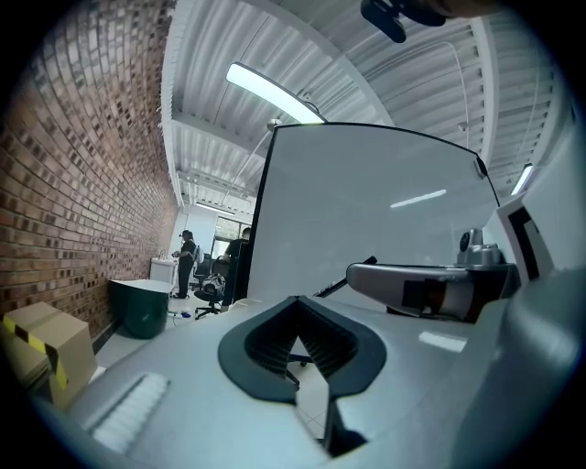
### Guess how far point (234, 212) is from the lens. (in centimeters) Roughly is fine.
409

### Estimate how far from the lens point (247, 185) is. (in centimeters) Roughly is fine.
349

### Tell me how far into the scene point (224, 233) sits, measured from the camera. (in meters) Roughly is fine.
3.94

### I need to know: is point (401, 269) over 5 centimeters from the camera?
Yes.

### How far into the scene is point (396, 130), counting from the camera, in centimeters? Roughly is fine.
48

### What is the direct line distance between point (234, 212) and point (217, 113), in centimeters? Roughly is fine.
291

